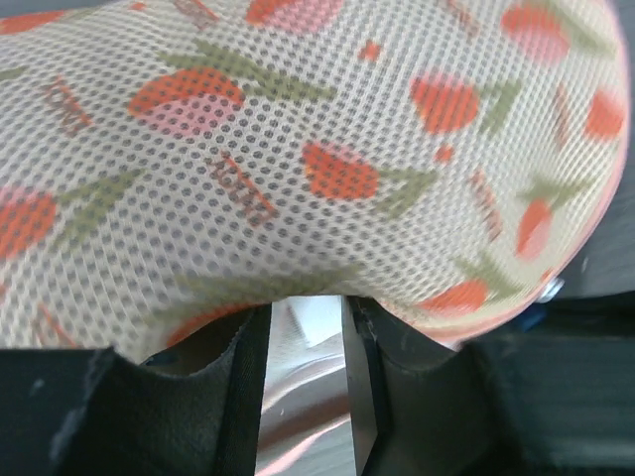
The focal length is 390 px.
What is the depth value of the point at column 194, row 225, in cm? 10.9 cm
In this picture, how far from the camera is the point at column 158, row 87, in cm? 11.6 cm
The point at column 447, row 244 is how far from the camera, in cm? 12.9 cm
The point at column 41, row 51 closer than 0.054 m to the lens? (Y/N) N
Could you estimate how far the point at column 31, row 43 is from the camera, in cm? 11.9 cm
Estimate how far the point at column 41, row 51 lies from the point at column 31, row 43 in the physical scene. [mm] 5 mm
